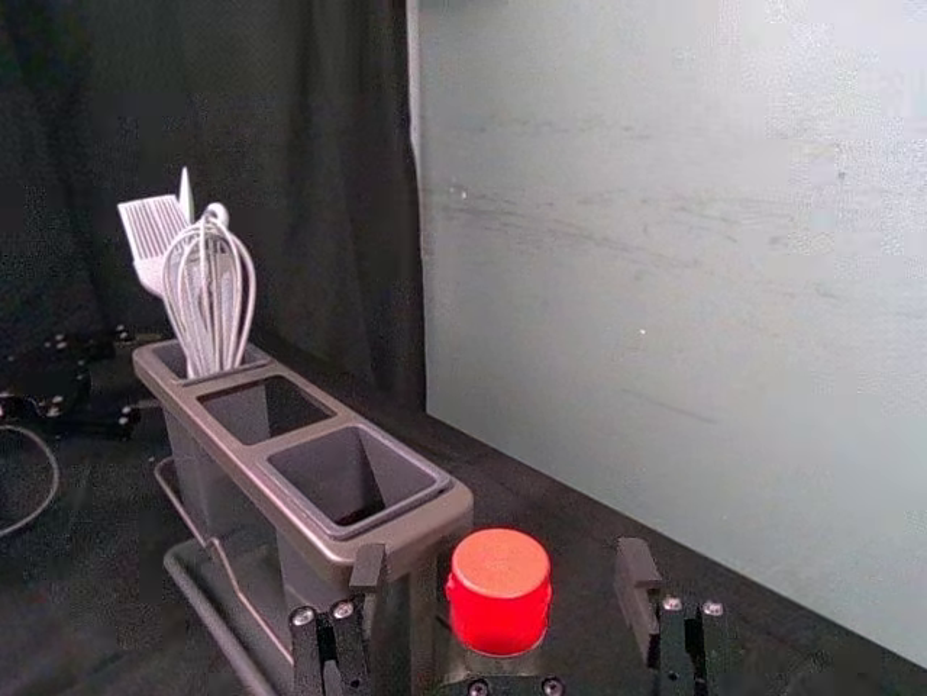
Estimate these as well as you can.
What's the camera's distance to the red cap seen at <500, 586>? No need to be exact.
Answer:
approximately 6in
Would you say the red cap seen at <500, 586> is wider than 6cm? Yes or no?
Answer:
no
